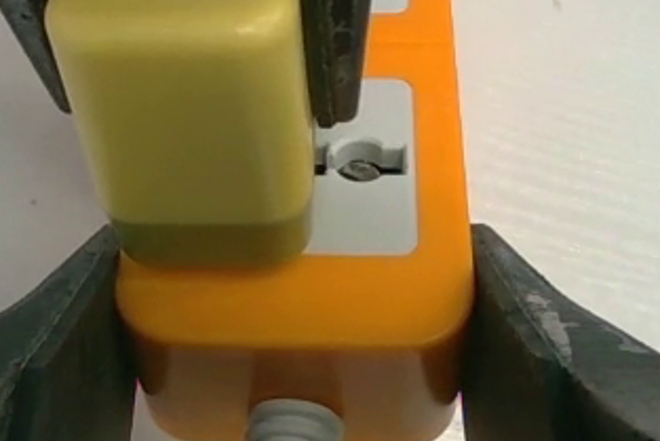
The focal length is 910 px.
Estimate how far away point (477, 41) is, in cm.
23.6
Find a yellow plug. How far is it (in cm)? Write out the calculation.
Position in the image: (171, 11)
Opposite edges: (56, 54), (299, 29)
Size in the image = sqrt((299 - 56)^2 + (54 - 29)^2) = 244 px
True size: about 2.4 cm
Depth = focal length * true size / size in the image = 910 * 2.4 / 244 = 9.0 cm
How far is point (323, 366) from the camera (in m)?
0.117
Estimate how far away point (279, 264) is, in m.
0.119
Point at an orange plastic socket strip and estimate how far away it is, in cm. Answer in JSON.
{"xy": [321, 328], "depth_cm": 11.5}
